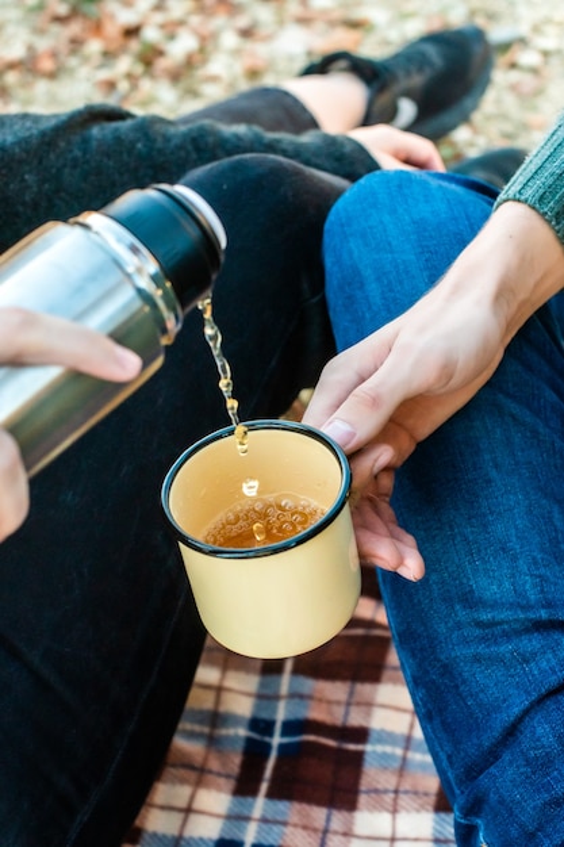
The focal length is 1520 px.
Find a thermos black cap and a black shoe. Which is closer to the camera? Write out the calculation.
Thermos black cap: at (175, 236), depth ≈ 67.8 cm
Black shoe: at (422, 80), depth ≈ 160.2 cm
Compare the depths: 67.8 < 160.2
Closer to the camera: thermos black cap
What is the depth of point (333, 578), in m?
0.776
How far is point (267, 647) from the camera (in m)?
0.787
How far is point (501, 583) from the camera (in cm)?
85.2
